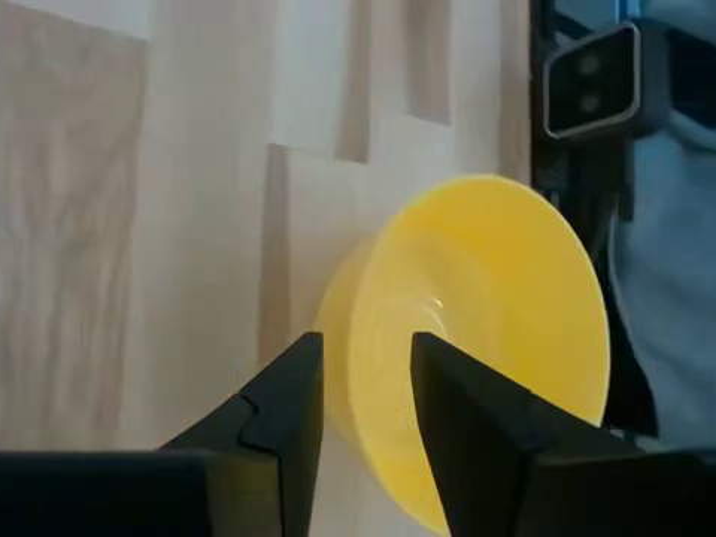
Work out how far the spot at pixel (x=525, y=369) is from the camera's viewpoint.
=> 20.8 centimeters
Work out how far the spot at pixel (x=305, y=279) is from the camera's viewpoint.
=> 17.9 centimeters
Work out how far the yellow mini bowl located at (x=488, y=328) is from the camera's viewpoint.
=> 21.5 centimeters
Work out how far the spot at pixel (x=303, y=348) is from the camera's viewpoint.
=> 9.4 centimeters
